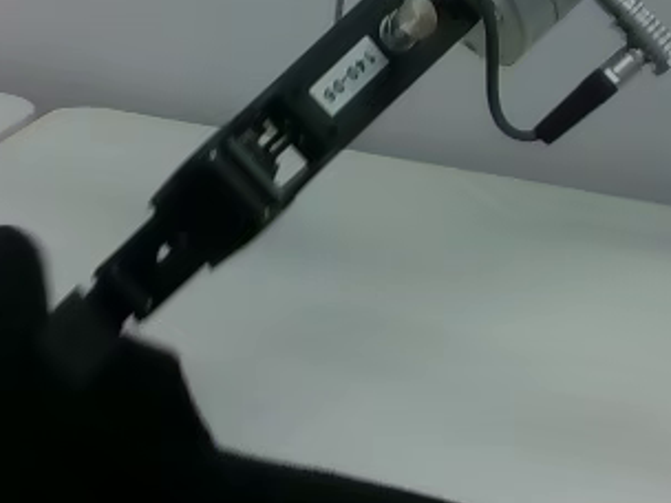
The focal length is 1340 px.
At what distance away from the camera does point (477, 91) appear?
0.744 m

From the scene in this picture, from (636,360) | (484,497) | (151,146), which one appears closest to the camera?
(484,497)

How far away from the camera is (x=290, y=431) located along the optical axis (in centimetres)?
46.4

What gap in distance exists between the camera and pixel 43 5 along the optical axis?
77.2cm

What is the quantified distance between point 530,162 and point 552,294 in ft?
0.572

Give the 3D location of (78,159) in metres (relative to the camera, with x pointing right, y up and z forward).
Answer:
(-0.132, 0.047, 0.686)

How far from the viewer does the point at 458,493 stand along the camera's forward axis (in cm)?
44.0

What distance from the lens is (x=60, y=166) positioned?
2.221 feet

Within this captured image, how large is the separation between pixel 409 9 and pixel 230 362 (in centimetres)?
19.0

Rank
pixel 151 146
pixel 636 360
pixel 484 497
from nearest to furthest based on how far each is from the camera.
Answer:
pixel 484 497 → pixel 636 360 → pixel 151 146

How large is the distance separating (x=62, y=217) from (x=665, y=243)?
291mm

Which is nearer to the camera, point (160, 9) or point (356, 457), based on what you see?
point (356, 457)

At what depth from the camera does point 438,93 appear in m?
0.747

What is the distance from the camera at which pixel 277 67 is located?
75.9 cm

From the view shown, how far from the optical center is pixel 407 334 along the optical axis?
0.545 metres

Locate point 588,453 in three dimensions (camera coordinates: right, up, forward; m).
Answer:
(0.088, -0.070, 0.474)

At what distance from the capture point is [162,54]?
2.525ft

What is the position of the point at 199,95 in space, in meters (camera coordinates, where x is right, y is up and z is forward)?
(-0.079, 0.090, 0.775)

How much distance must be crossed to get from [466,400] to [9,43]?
0.414m

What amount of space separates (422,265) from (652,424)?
148 millimetres

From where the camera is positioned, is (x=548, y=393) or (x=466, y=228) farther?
(x=466, y=228)

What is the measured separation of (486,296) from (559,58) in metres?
0.199

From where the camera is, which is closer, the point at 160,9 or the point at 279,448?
the point at 279,448
